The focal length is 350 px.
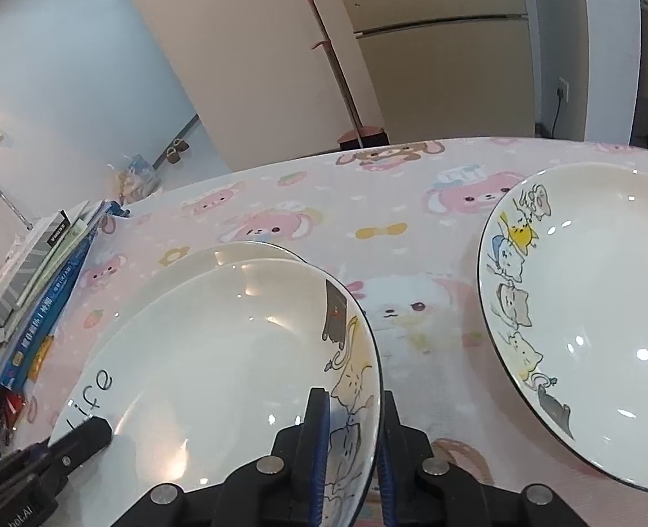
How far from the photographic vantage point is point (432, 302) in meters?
0.182

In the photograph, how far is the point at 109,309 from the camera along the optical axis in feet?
0.979

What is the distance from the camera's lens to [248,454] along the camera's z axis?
14.6cm

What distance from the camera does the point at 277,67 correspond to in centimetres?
136.6

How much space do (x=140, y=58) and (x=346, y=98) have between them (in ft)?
8.514

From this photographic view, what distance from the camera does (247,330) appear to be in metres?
0.189

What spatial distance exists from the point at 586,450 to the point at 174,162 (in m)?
3.243

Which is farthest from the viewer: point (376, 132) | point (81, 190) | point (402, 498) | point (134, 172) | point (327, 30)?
point (134, 172)

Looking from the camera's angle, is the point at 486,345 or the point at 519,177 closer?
the point at 486,345

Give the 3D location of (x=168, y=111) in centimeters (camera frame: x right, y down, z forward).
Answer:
(-155.2, -155.7, 297.0)

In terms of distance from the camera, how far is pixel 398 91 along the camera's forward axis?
969 mm

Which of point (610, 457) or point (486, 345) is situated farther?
point (486, 345)

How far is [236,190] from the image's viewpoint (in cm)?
34.8

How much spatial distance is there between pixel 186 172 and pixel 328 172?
2.529 metres

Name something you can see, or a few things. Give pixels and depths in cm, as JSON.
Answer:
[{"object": "pink cartoon tablecloth", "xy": [403, 228], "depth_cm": 22.8}]

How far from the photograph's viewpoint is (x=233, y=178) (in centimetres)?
37.1

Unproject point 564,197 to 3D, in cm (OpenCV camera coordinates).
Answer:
(15.2, -4.8, 18.1)

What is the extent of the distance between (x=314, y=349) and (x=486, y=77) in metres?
1.063
